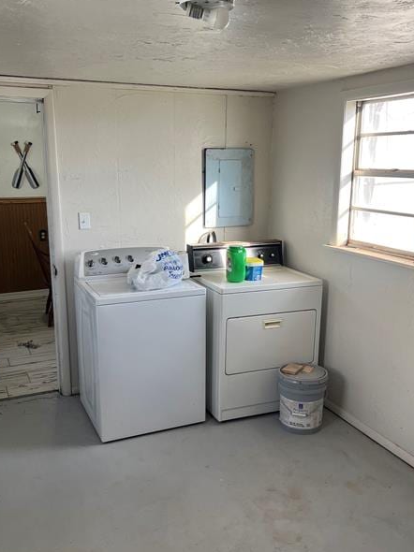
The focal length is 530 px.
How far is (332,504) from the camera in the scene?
2559 millimetres

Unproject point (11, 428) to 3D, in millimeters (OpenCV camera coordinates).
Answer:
(-1222, 958, 3250)

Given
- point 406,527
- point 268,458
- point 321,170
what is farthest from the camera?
point 321,170

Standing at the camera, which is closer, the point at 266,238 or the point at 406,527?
the point at 406,527

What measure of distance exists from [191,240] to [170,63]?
1456 mm

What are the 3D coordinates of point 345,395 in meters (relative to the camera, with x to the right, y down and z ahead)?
(0.90, 0.78, 3.44)

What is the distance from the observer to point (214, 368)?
336 centimetres

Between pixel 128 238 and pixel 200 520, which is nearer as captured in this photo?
pixel 200 520

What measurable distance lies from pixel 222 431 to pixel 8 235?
3.92 meters

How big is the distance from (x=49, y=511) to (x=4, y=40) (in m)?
2.12

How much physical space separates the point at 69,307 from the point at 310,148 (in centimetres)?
199

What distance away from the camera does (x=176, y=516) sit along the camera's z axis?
245 centimetres

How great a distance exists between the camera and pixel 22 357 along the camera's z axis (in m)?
4.44

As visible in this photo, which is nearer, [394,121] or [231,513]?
[231,513]

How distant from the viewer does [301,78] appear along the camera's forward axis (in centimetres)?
329

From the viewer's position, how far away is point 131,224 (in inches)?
146

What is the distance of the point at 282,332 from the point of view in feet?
11.3

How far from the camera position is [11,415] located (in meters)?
3.42

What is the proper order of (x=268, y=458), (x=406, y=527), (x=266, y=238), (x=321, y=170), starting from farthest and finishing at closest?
(x=266, y=238)
(x=321, y=170)
(x=268, y=458)
(x=406, y=527)

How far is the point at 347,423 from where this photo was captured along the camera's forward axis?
338cm

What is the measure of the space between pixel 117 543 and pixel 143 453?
2.41 feet

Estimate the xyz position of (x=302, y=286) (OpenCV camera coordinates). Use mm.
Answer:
(618, 71, 3445)

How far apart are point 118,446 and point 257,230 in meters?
1.99
